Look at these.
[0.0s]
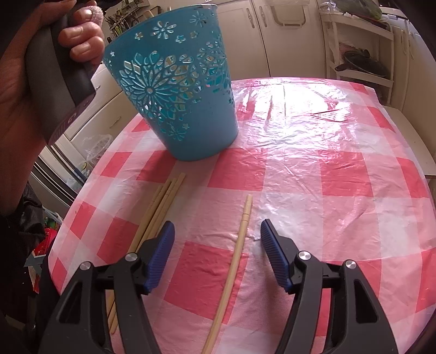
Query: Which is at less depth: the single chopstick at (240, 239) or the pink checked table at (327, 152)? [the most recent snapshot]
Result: the single chopstick
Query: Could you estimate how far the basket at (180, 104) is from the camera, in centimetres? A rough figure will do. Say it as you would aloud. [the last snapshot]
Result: thirteen centimetres
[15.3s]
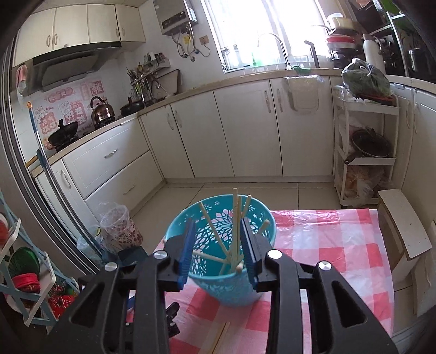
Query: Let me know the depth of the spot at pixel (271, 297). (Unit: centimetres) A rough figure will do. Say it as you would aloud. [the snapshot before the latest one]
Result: nine centimetres
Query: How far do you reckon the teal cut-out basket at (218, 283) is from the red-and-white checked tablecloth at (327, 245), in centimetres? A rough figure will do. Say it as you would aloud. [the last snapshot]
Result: twenty-five centimetres
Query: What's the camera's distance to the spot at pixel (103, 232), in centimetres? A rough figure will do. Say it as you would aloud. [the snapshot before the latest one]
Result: seventeen centimetres
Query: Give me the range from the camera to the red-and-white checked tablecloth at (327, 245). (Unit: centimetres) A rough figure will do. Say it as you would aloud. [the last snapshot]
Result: twenty-seven centimetres
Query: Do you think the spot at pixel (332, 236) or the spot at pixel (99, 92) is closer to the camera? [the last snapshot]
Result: the spot at pixel (332, 236)
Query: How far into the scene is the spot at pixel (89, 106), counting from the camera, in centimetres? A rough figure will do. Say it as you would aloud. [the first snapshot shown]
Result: eighty-four centimetres
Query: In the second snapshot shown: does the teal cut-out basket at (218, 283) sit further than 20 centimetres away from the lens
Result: nope
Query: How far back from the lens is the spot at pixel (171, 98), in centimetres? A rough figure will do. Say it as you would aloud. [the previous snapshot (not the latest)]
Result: thirteen centimetres
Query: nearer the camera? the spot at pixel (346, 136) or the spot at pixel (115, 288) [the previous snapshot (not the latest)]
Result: the spot at pixel (115, 288)
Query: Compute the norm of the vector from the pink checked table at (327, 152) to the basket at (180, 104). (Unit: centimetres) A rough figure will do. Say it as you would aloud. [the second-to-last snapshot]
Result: fifteen centimetres
